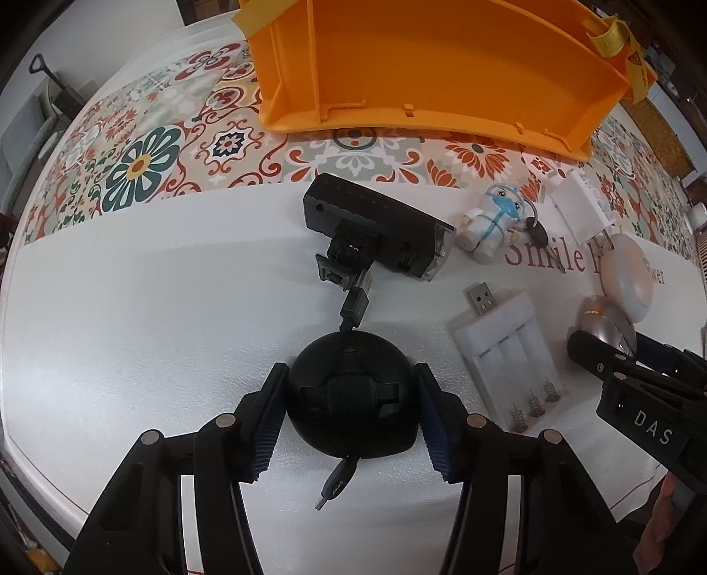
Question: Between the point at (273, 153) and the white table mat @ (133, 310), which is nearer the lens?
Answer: The white table mat @ (133, 310) is in front.

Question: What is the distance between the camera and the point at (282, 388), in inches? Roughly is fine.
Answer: Estimated at 4 in.

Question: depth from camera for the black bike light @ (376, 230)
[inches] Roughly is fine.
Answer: The depth is 5 in.

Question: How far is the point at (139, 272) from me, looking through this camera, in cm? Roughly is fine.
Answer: Somewhere near 14 cm.

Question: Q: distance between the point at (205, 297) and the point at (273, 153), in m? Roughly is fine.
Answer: About 0.10 m, straight-line.

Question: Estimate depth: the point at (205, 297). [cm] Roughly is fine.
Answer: The camera is 13 cm from the point at (205, 297).

